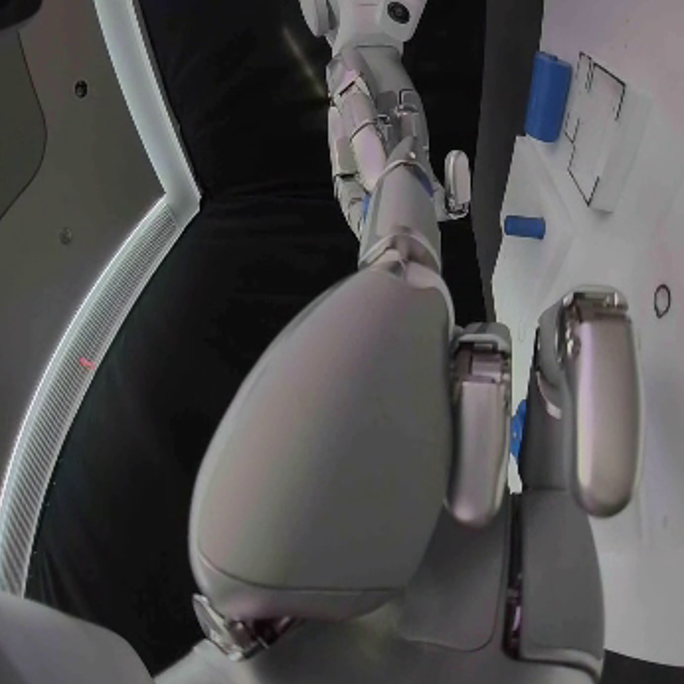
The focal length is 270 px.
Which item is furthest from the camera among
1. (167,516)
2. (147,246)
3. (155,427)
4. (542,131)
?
(147,246)

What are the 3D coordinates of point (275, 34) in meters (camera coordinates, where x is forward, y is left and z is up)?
(0.854, 0.334, 1.095)

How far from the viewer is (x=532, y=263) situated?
21.6 cm

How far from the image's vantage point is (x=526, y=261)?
0.23 metres

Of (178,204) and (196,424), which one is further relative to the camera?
(178,204)

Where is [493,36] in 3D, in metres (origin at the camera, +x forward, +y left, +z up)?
(0.277, -0.252, 0.412)

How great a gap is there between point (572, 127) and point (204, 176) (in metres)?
2.01

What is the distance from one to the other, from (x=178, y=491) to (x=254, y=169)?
1396 millimetres

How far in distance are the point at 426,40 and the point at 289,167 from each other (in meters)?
0.90

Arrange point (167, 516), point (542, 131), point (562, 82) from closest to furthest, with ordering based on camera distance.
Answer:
point (562, 82) → point (542, 131) → point (167, 516)

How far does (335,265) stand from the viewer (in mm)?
1081

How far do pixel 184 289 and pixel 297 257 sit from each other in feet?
2.11

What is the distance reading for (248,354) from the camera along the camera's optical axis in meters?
0.99

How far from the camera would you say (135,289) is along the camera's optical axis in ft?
4.26

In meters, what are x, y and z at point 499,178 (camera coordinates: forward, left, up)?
(0.345, -0.253, 0.207)

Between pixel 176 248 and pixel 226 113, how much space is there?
2.366 ft

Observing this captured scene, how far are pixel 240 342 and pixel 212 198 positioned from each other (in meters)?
1.13

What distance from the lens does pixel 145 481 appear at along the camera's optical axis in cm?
84.3

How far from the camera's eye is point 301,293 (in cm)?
106.3

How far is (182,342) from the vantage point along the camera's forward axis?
1095 mm

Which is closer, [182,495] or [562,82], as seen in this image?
[562,82]

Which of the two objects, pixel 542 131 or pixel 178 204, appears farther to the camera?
pixel 178 204

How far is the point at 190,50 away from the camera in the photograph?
0.96 m
